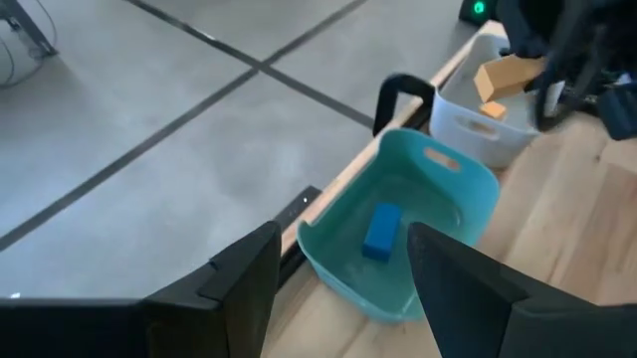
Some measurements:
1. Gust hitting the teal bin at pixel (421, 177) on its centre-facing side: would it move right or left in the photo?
right
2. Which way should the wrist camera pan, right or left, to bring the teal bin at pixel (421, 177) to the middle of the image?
right
